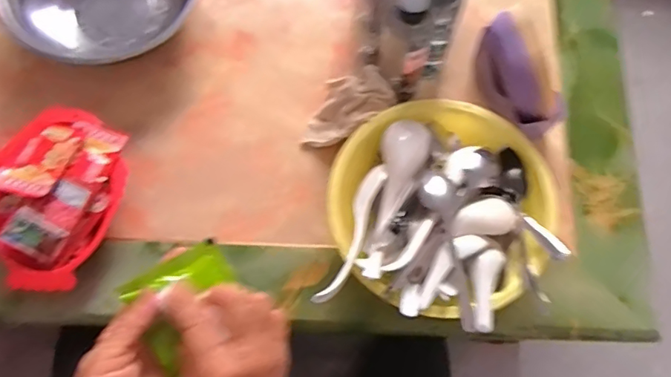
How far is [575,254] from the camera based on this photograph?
63.6 centimetres

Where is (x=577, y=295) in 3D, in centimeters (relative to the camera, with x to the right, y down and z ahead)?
(29.3, 13.1, 61.9)

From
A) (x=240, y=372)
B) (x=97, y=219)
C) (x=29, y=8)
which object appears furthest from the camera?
(x=29, y=8)

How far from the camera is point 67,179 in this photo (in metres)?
0.603

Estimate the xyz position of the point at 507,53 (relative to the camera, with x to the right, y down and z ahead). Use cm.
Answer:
(19.7, -15.3, 60.1)

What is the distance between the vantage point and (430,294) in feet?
1.785

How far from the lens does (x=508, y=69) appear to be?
609mm

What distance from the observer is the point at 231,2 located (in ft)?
2.526

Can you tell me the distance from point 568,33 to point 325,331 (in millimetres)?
530

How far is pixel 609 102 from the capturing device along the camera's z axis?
2.272ft

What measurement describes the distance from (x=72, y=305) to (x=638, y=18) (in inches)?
61.83

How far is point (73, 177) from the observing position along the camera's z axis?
0.605 m

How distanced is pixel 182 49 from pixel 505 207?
1.573ft

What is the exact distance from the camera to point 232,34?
0.736 m

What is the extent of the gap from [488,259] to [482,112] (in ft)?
0.583

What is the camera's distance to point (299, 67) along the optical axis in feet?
2.353

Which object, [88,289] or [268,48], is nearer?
[88,289]

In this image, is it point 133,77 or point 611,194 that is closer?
point 611,194

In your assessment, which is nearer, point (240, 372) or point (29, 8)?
point (240, 372)

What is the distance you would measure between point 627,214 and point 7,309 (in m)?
0.760

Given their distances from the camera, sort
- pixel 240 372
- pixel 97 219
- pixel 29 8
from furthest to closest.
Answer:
pixel 29 8
pixel 97 219
pixel 240 372

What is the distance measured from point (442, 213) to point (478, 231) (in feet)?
0.150

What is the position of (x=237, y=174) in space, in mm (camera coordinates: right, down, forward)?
(-126, -18, 676)
